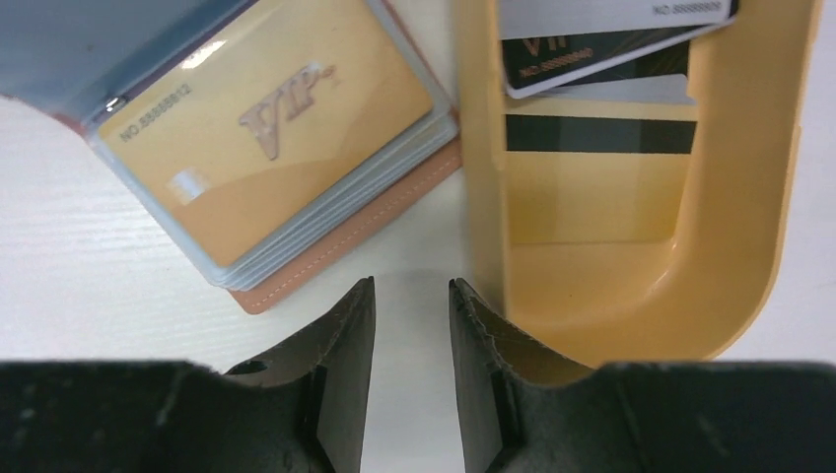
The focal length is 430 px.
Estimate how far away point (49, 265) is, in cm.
14.5
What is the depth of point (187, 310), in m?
0.157
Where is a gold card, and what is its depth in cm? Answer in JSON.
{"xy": [297, 91], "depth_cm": 12.6}
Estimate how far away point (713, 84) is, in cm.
15.6
